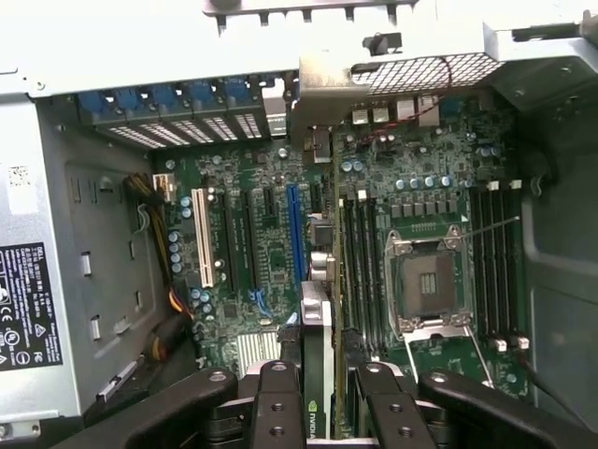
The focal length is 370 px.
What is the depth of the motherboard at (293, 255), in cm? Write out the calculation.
Real span ≈ 31.6 cm
Endpoints: (171, 262), (520, 244)
Apparent span = √((520 − 171)² + (262 − 244)²) = 349 px
Distance from the camera = focal length × real span / apparent span = 370 × 31.6 / 349 = 33.5 cm
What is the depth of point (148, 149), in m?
0.308
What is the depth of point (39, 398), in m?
0.190
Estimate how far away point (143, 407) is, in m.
0.086
